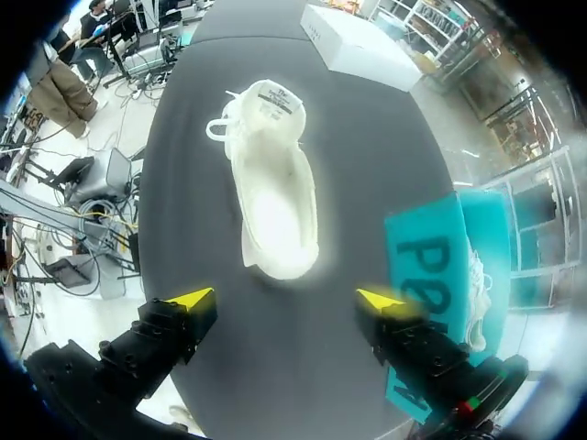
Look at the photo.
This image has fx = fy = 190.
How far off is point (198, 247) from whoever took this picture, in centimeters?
25.0 cm
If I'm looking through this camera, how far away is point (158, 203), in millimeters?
248 mm
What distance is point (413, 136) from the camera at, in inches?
14.8 in
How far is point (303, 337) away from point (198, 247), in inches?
7.9 in
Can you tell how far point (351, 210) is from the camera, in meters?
0.301 m
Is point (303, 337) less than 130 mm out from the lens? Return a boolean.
false
